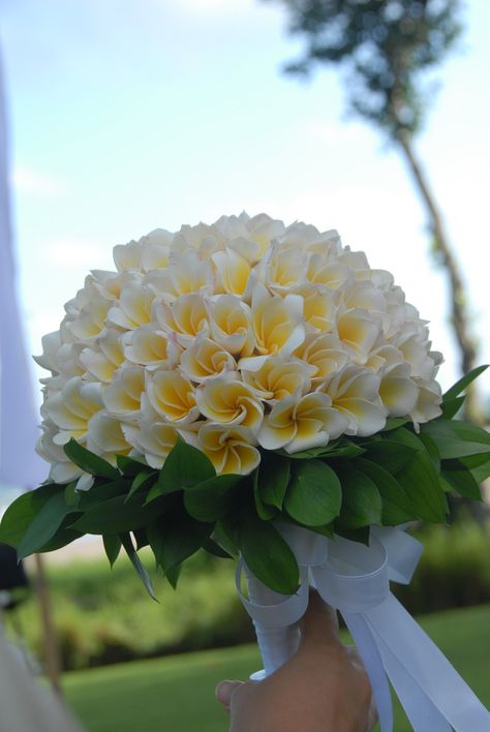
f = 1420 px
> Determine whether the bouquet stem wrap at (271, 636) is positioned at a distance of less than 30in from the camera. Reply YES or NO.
NO
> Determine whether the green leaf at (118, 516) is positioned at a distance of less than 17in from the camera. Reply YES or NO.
NO
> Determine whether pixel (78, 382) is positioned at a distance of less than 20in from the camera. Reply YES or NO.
NO
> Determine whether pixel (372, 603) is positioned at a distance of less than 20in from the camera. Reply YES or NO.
NO
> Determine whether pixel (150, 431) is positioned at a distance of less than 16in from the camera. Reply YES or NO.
NO
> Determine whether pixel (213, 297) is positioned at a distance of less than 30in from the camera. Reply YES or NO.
NO
